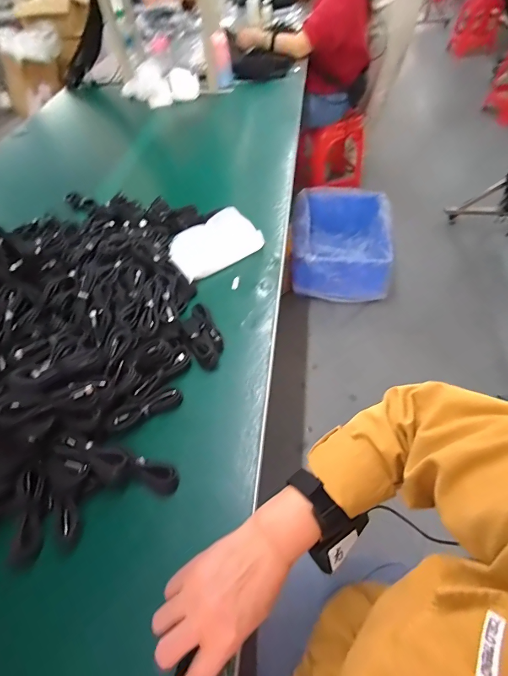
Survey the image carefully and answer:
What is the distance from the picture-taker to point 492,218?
174.1 cm

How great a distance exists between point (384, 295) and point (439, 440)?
139.7 cm

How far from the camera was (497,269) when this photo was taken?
1583 mm

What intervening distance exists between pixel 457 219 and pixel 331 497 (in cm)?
197.9

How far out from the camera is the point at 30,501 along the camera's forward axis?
1.377 feet

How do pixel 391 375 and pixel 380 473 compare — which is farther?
pixel 391 375

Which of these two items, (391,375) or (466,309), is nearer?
(391,375)

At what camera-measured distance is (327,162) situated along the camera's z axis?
2.00 meters

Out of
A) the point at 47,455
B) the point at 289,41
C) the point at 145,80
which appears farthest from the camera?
the point at 289,41

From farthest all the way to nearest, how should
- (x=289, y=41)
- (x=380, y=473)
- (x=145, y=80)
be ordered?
(x=289, y=41) → (x=145, y=80) → (x=380, y=473)

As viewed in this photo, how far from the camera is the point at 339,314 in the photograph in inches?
61.15

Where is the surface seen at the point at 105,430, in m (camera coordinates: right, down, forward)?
(-0.206, 0.129, 0.477)

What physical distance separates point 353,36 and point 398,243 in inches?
34.09

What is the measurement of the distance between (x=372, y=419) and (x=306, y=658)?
0.890ft

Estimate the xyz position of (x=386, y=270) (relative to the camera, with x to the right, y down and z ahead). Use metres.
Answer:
(0.570, -0.290, 1.483)

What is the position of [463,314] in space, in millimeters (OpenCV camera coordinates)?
(934, -106, 1544)

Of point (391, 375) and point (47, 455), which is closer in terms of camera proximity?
point (47, 455)

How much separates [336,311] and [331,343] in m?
0.18

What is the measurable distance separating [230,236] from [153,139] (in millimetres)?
1010

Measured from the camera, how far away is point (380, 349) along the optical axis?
58.26 inches

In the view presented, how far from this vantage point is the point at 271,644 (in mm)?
421

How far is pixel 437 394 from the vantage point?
32.7 centimetres

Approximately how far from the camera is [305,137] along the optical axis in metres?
1.81
